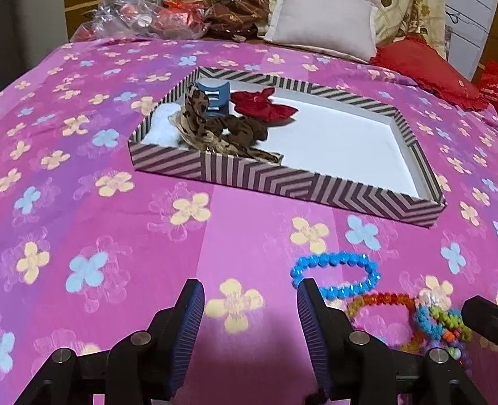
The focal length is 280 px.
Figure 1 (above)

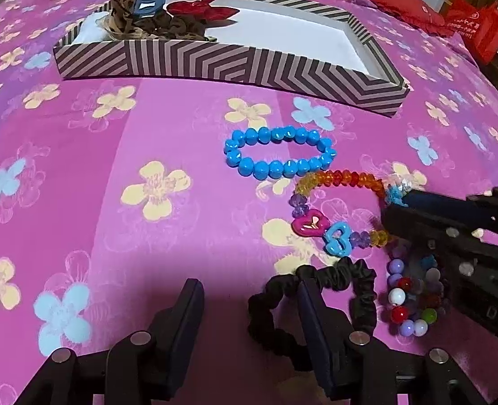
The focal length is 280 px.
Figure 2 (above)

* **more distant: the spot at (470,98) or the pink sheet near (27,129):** the spot at (470,98)
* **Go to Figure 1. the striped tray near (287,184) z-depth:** 24.4 cm
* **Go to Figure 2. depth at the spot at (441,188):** 19.3 cm
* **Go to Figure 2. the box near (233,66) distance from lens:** 20.1 cm
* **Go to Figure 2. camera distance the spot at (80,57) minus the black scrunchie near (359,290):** 5.1 cm
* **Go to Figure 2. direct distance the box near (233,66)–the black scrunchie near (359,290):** 18.4 cm
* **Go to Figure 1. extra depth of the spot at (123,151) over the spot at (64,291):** 12.1 cm
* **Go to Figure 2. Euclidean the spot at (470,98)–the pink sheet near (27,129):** 61.7 cm
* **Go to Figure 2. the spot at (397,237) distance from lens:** 15.3 cm
